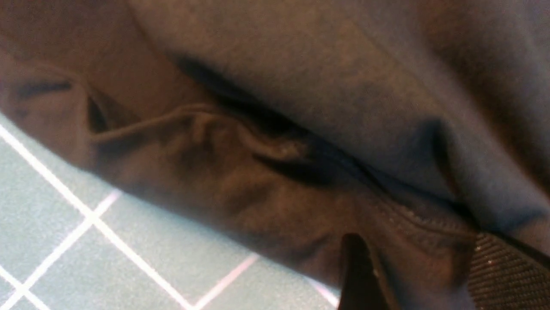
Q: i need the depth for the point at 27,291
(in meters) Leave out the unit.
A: 0.143
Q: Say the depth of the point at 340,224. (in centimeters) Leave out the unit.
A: 12.9
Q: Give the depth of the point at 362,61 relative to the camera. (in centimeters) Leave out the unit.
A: 11.0
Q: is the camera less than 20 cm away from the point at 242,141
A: Yes.
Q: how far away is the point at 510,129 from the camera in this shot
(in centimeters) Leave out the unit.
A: 11.9
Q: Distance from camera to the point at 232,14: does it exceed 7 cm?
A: Yes.
